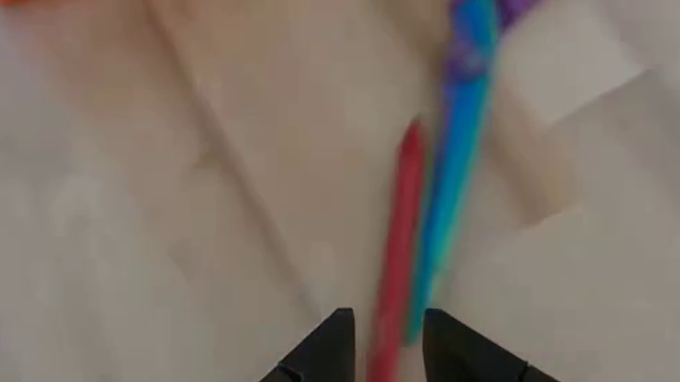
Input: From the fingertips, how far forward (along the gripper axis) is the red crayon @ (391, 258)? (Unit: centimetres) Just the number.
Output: 3.2
